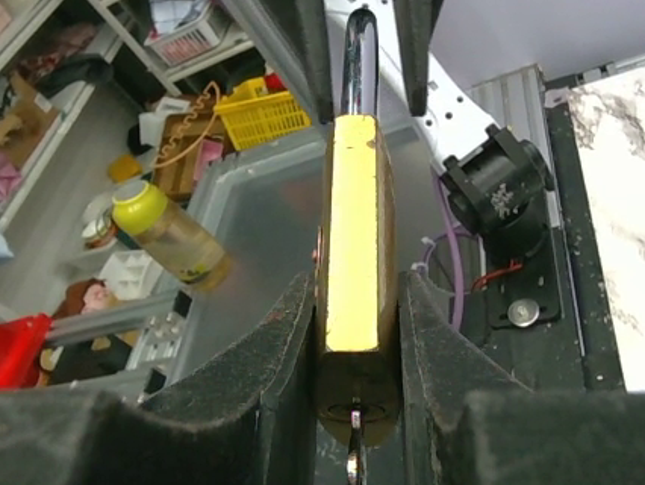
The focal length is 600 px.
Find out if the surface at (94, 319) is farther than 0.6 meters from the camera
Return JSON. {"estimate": true}
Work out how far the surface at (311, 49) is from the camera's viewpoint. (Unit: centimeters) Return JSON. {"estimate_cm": 17.2}
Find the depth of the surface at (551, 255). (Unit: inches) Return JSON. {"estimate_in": 22.5}
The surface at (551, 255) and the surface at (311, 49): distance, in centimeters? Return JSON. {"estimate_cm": 46.8}
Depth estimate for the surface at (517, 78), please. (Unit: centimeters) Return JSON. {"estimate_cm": 77.0}
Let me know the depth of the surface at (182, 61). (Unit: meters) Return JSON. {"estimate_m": 2.480}
